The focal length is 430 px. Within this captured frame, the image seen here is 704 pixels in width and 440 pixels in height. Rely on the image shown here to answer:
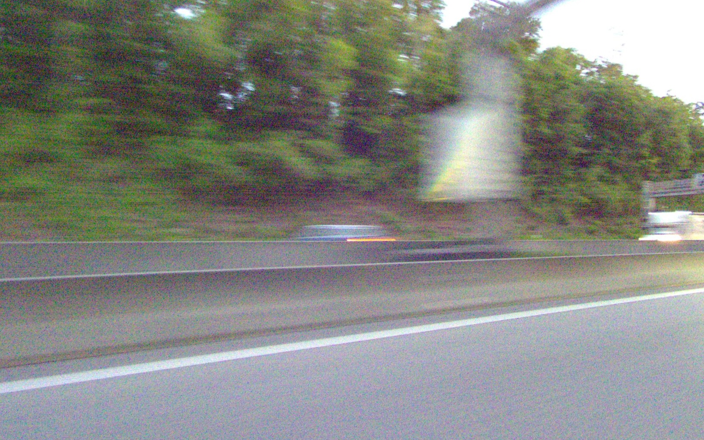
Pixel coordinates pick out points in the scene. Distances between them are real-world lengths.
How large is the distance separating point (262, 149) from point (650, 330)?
3036cm

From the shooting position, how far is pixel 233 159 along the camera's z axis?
106 ft

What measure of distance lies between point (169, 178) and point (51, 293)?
30662mm

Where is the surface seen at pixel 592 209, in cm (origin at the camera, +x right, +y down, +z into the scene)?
(3170, -132, 5542)

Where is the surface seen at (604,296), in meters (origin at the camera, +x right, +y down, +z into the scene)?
(5.31, 1.55, 8.82)

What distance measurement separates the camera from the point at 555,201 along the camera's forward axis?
52.3 metres

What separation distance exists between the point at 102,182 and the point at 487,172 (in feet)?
92.9

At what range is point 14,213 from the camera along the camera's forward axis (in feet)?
81.2

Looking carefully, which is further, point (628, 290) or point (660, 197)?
point (660, 197)

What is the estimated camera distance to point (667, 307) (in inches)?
306

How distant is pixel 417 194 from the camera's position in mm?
39220

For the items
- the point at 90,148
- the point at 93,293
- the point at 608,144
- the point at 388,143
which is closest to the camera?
the point at 93,293

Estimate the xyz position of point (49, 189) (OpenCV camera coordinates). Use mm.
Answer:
(-18638, -1804, 26627)

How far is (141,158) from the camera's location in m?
34.5

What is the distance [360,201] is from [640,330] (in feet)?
110

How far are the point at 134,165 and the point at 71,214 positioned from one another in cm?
892

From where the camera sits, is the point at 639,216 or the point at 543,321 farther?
the point at 639,216

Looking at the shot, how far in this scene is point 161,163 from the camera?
3493 centimetres

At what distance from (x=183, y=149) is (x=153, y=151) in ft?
21.5

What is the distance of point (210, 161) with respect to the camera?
30.4m

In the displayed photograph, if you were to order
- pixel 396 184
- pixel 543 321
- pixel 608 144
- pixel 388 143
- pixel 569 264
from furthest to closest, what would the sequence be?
pixel 608 144
pixel 388 143
pixel 396 184
pixel 569 264
pixel 543 321

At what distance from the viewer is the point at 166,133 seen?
3484 centimetres

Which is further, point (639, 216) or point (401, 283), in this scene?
point (639, 216)
